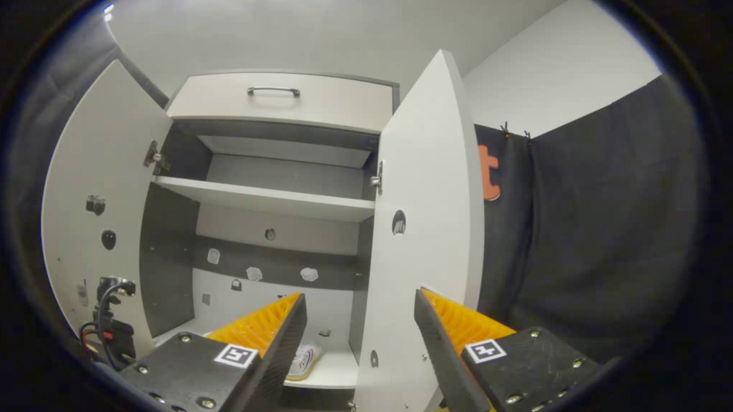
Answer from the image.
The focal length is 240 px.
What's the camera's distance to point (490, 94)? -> 125.2 cm
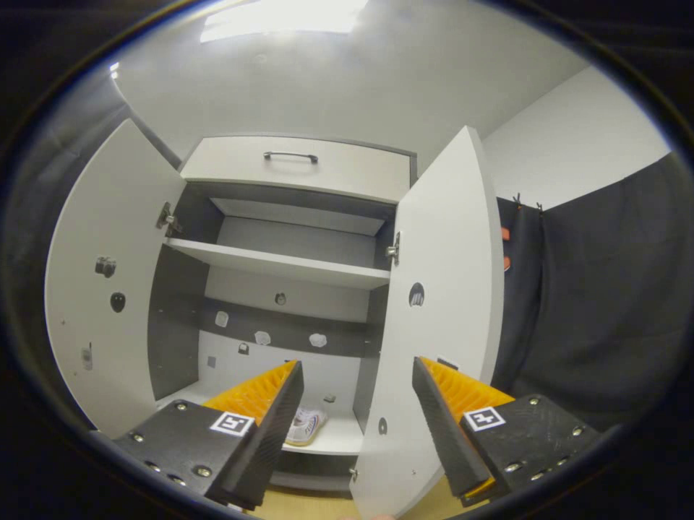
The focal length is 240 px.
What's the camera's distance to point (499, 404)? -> 6.9 cm
